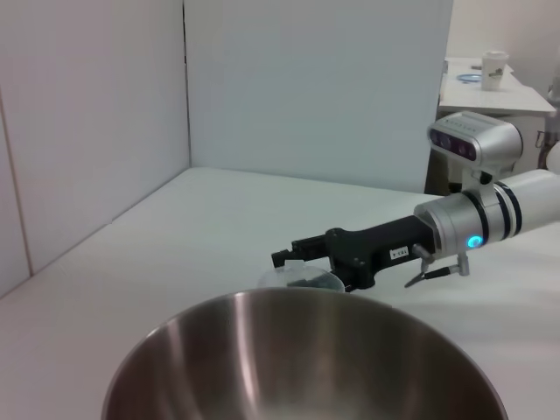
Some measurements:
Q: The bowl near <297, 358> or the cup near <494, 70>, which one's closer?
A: The bowl
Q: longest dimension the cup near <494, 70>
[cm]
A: Approx. 12.6 cm
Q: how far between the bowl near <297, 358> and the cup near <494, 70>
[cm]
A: Approx. 165.0 cm
